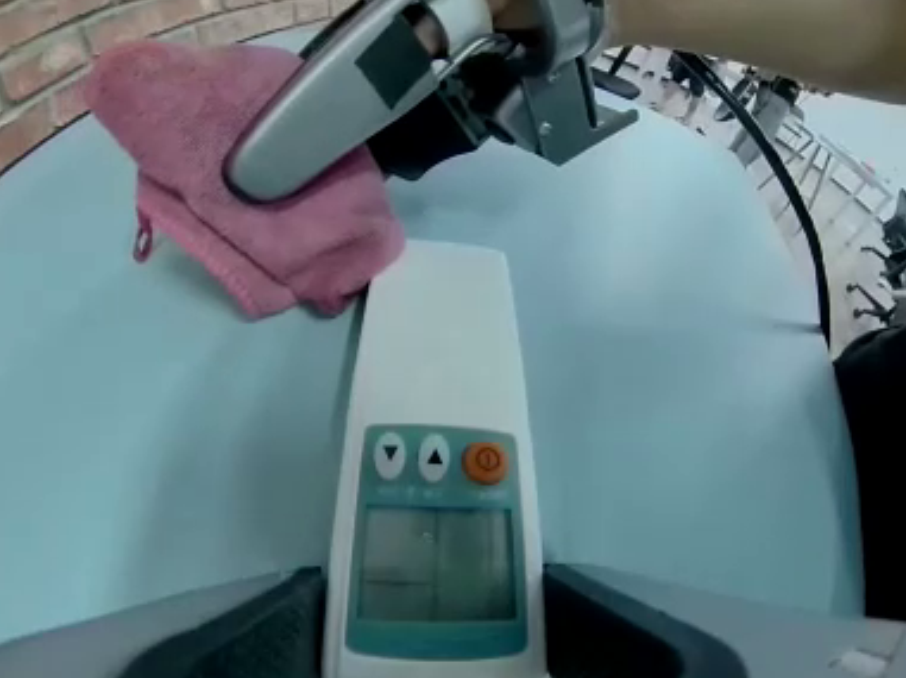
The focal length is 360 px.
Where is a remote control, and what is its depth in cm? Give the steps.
Location: (429, 486)
Edges: (338, 469), (533, 469)
Apparent size = 533 - 338 = 195 px
Physical size ≈ 5.5 cm
Depth = focal length · physical size / apparent size = 360 · 5.5 / 195 = 10.2 cm
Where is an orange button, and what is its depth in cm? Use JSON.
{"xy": [481, 462], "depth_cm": 9.8}
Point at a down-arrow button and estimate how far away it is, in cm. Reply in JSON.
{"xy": [388, 462], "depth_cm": 9.8}
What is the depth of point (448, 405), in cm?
10.7
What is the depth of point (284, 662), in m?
0.064
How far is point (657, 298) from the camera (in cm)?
17.9
